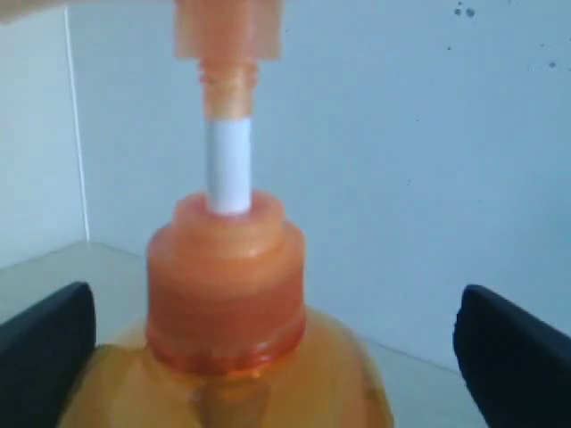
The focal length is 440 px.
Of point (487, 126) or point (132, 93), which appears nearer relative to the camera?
point (487, 126)

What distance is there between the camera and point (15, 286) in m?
0.541

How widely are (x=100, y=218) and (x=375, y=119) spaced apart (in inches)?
17.32

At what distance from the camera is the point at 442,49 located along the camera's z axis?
0.345 meters

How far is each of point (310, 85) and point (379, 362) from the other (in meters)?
0.344

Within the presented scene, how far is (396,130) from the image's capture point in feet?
1.247

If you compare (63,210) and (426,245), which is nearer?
(426,245)

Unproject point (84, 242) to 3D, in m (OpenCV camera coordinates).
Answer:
(-0.299, 0.074, 0.663)

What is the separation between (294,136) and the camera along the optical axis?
43.4cm

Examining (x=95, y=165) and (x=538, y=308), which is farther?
(x=95, y=165)

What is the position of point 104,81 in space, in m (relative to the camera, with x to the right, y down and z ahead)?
(-0.227, -0.143, 0.562)

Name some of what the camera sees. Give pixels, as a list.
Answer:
- orange collar (227, 295)

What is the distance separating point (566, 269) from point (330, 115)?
0.745 ft

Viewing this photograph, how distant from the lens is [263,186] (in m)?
0.470

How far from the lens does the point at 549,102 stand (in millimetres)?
317

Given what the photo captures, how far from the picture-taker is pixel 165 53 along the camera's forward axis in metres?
0.492

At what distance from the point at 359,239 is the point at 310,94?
146 millimetres

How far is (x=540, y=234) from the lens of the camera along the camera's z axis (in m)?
0.342
